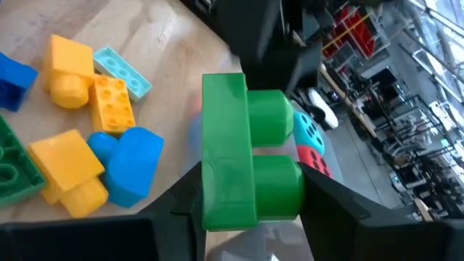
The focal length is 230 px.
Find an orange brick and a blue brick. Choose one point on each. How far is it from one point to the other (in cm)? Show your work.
Orange brick: pixel (68, 58), depth ≈ 19.5 cm
Blue brick: pixel (127, 156), depth ≈ 19.0 cm
Gap in the image plane ≈ 9.7 cm
Depth gap = 19.5 − 19.0 = 0.5 cm
Total distance = √(gap in the image plane² + depth gap²) = √(9.7² + 0.5²) = 9.7 cm
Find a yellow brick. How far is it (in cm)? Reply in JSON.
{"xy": [110, 104], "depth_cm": 21.1}
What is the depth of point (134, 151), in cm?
19.7
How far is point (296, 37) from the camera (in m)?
0.166
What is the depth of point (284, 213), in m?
0.083
